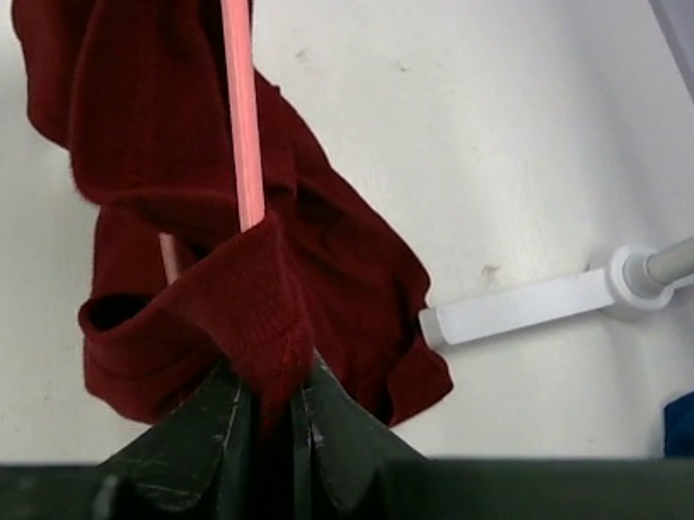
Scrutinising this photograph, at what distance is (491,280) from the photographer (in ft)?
1.759

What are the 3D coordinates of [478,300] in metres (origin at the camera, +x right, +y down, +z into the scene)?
(0.094, 0.030, 0.503)

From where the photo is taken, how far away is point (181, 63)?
0.543ft

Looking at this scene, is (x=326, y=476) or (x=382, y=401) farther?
(x=382, y=401)

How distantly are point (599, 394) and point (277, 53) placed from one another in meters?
0.370

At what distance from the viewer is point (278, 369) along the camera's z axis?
111mm

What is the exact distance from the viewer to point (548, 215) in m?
0.574

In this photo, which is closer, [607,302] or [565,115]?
[607,302]

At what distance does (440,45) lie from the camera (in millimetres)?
612

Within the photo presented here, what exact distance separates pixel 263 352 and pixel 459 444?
0.395 metres

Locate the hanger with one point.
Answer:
(234, 43)

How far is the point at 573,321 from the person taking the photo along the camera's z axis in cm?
54.2

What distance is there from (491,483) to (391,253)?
47.9 cm

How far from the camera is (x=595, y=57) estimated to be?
658mm

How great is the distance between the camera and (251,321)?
4.52 inches

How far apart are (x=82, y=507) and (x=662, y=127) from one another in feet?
2.278

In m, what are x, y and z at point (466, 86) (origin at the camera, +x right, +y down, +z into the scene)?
(0.103, -0.152, 0.602)

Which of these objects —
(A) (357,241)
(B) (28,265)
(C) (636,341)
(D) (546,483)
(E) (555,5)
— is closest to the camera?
(D) (546,483)
